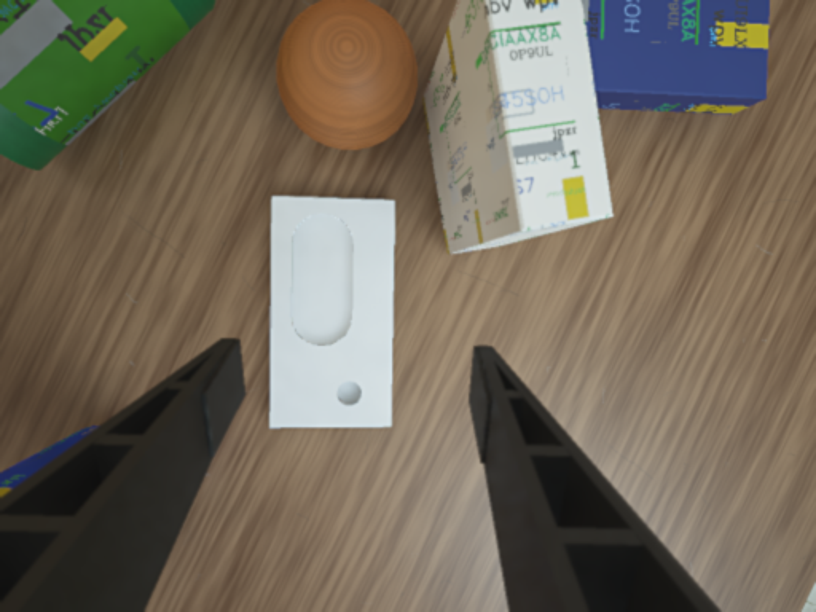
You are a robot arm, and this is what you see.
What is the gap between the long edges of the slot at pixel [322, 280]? 27 mm
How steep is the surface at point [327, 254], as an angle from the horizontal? 0 deg
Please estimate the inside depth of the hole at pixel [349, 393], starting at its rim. 5 mm
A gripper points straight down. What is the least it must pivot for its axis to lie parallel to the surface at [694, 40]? 90 deg
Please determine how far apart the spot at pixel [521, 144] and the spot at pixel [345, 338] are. 131 mm
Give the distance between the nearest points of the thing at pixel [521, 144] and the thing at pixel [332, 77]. 6 mm
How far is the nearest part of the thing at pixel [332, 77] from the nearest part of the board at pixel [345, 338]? 21 mm
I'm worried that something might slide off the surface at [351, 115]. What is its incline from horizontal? 49 deg
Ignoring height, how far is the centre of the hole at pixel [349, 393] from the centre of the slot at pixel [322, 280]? 53 mm
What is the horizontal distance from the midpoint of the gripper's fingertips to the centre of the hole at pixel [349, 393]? 29 mm
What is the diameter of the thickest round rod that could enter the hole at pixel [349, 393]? 11 mm
